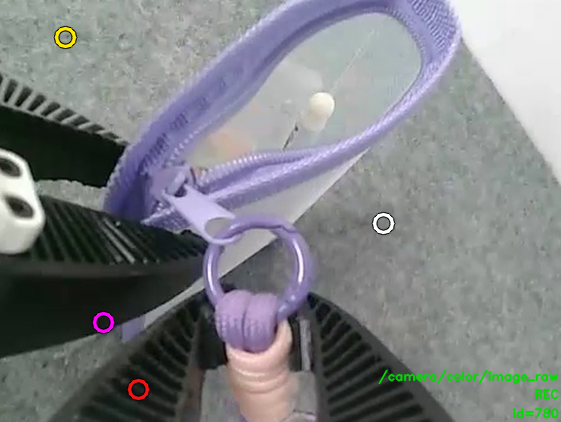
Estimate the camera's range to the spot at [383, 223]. 384 mm.
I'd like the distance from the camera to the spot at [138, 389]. 93 mm.
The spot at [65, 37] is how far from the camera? 344 mm.
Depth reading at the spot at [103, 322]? 111 mm.
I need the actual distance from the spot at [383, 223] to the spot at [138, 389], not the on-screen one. 309 mm.
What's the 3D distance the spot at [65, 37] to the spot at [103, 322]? 287 mm.
